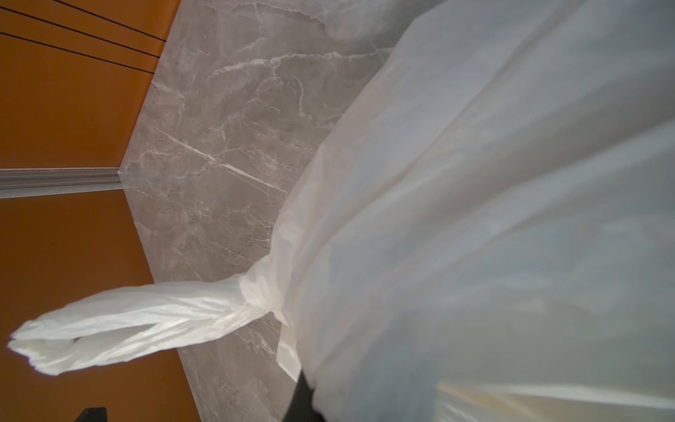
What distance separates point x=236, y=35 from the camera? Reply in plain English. Somewhere near 29.1 cm.
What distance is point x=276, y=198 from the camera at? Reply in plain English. Looks like 28.8 cm.
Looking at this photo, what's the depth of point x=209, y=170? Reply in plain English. About 36.5 cm from the camera.
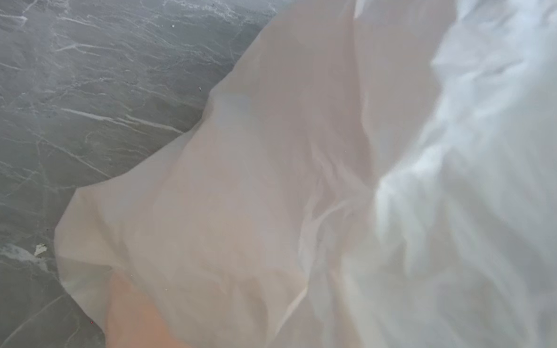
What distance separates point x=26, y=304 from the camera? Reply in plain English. Somewhere near 19.6 cm.
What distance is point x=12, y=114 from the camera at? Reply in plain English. Looks like 22.4 cm.
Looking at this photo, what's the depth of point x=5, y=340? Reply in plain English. About 18.9 cm from the camera.
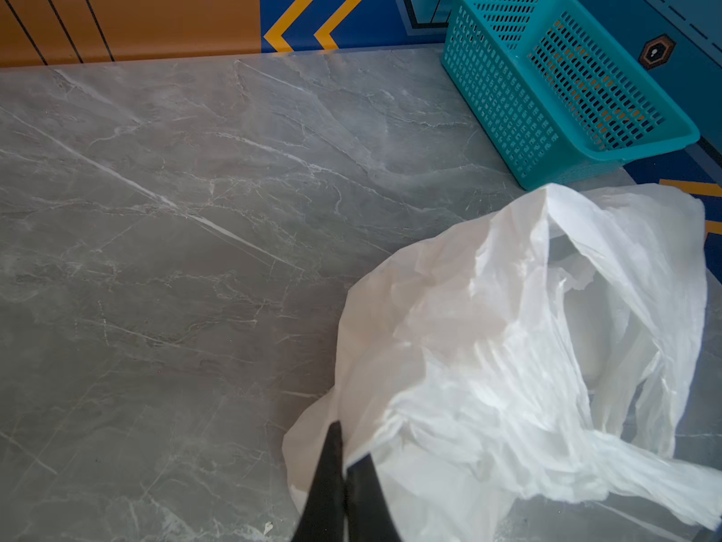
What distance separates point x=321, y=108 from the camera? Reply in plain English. Somewhere near 42.6 cm.
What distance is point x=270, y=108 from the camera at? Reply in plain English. Looks like 40.2 cm.
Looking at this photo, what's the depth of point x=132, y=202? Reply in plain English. About 30.3 cm from the camera.
